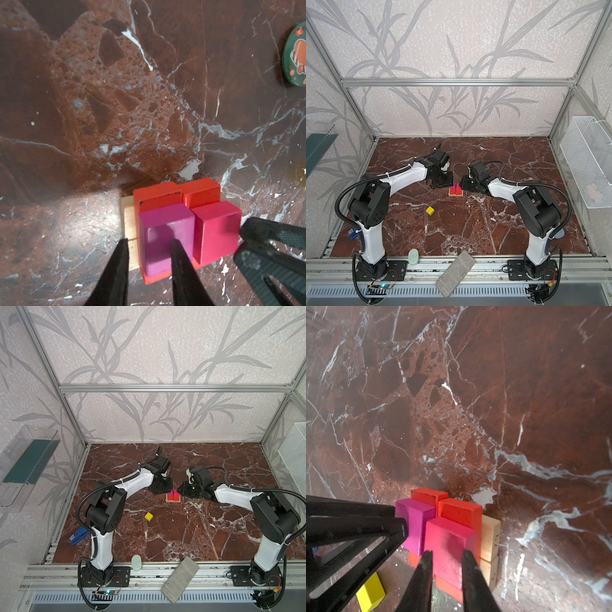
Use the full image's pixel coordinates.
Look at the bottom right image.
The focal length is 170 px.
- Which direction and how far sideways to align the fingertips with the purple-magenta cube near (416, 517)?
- Left by 2cm
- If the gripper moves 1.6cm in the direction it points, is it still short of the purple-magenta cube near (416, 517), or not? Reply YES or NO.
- YES
